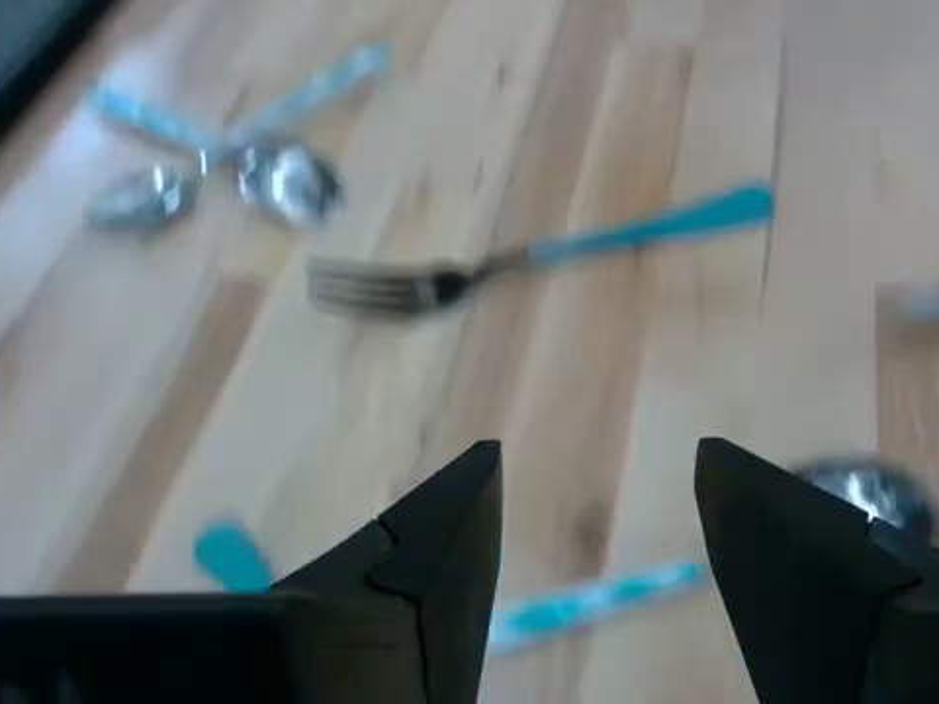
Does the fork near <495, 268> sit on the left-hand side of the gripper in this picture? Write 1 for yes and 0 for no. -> 1
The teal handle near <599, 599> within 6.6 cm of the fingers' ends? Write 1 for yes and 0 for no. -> 0
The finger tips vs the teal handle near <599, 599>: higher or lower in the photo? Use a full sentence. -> In the photo, the finger tips appear higher than the teal handle near <599, 599>.
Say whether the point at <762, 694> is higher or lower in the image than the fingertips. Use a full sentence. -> In the image, the point at <762, 694> appears lower than the fingertips.
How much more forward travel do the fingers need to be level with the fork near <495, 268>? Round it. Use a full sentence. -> Ignoring sideways offset, the fork near <495, 268> is ahead of the fingertips along the tool axis by 18 cm.
